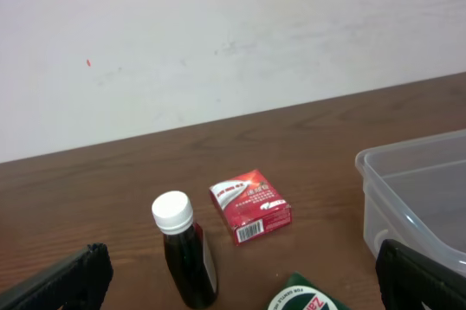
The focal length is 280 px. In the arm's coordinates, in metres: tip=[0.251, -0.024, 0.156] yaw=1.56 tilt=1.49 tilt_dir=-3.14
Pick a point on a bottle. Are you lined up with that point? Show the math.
Bottle: at (187, 251)
Going straight down, the gripper lands: below the image
Gap right in the image ≈ -0.054 m
Gap up in the image ≈ 0.092 m
Image right, in the arm's axes = (cos(yaw), sin(yaw)) = (cos(1.56), sin(1.56)) = (0.011, 1.000)
Image up, in the arm's axes = (-sin(yaw), cos(yaw)) = (-1.000, 0.011)
Move = gap right × image right + gap up × image up = -0.054 × (0.011, 1.000) + 0.092 × (-1.000, 0.011) = (-0.093, -0.053) m
Target = tip + move = (0.251, -0.024) + (-0.093, -0.053) = (0.158, -0.077) m
Distance to move = √((-0.093)² + (-0.053)²) = 0.107 m
Lined up (within 0.02 m)? 0.107 ≥ 0.02, so no
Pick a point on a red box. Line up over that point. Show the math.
Red box: at (255, 209)
Going straight down, the gripper lands: below the image
Gap right in the image ≈ 0.002 m
Gap up in the image ≈ 0.176 m
Image right, in the arm's axes = (cos(yaw), sin(yaw)) = (cos(1.56), sin(1.56)) = (0.011, 1.000)
Image up, in the arm's axes = (-sin(yaw), cos(yaw)) = (-1.000, 0.011)
Move = gap right × image right + gap up × image up = 0.002 × (0.011, 1.000) + 0.176 × (-1.000, 0.011) = (-0.176, 0.004) m
Target = tip + move = (0.251, -0.024) + (-0.176, 0.004) = (0.075, -0.020) m
Distance to move = √((-0.176)² + 0.004²) = 0.176 m
Lined up before moving (within 0.02 m)? 0.176 ≥ 0.02, so no
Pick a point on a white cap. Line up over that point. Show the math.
White cap: at (171, 208)
Going straight down, the gripper lands: below the image
Gap right in the image ≈ -0.059 m
Gap up in the image ≈ 0.103 m
Image right, in the arm's axes = (cos(yaw), sin(yaw)) = (cos(1.56), sin(1.56)) = (0.011, 1.000)
Image up, in the arm's axes = (-sin(yaw), cos(yaw)) = (-1.000, 0.011)
Move = gap right × image right + gap up × image up = -0.059 × (0.011, 1.000) + 0.103 × (-1.000, 0.011) = (-0.104, -0.058) m
Target = tip + move = (0.251, -0.024) + (-0.104, -0.058) = (0.147, -0.082) m
Distance to move = √((-0.104)² + (-0.058)²) = 0.119 m
Lined up before moving (within 0.02 m)? 0.119 ≥ 0.02, so no
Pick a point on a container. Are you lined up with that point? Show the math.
Container: at (437, 177)
Going straight down, the gripper lands: below the image
Gap right in the image ≈ 0.188 m
Gap up in the image ≈ 0.165 m
Image right, in the arm's axes = (cos(yaw), sin(yaw)) = (cos(1.56), sin(1.56)) = (0.011, 1.000)
Image up, in the arm's axes = (-sin(yaw), cos(yaw)) = (-1.000, 0.011)
Move = gap right × image right + gap up × image up = 0.188 × (0.011, 1.000) + 0.165 × (-1.000, 0.011) = (-0.163, 0.190) m
Target = tip + move = (0.251, -0.024) + (-0.163, 0.190) = (0.088, 0.166) m
Distance to move = √((-0.163)² + 0.190²) = 0.250 m
Lined up (within 0.02 m)? 0.250 ≥ 0.02, so no
